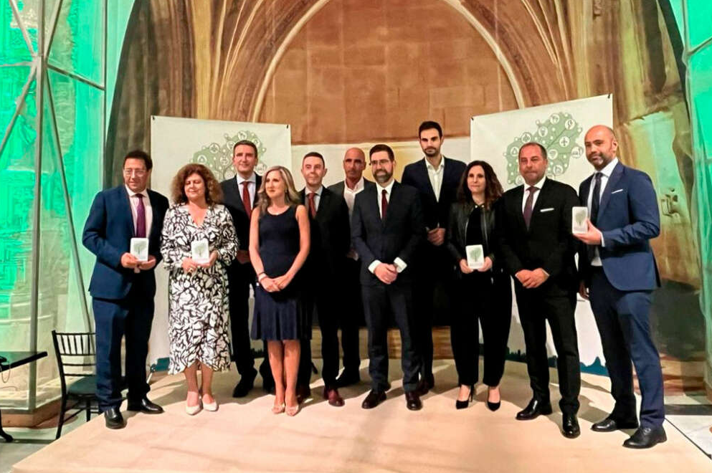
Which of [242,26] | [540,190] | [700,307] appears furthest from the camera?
[242,26]

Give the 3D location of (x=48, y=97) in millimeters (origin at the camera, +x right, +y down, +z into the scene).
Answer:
(-2662, -1201, 4456)

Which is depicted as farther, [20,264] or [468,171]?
[20,264]

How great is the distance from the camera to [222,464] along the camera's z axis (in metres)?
2.92

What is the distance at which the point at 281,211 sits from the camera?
3646 mm

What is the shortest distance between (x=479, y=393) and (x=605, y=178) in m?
1.91

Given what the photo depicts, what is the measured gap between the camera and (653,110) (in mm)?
4413

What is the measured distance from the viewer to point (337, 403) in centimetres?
378

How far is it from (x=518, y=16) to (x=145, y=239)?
4268 millimetres

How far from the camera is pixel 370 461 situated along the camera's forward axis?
2.93 meters

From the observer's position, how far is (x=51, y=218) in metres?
4.56

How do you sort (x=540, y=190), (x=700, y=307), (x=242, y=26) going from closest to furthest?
1. (x=540, y=190)
2. (x=700, y=307)
3. (x=242, y=26)

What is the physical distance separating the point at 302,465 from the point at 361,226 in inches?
65.1

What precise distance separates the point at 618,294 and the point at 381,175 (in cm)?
172

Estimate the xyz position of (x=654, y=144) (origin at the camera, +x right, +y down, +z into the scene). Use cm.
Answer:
(255, -79, 440)

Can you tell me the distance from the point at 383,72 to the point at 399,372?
319 cm

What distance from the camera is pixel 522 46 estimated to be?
17.4ft

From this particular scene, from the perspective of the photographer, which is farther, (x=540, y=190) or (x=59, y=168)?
(x=59, y=168)

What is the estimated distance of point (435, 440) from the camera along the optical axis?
10.4 ft

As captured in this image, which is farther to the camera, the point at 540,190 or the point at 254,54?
the point at 254,54

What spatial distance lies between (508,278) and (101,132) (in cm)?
411

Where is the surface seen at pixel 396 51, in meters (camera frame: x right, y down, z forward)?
(0.44, -2.02, 5.62)

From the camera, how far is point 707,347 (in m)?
4.16
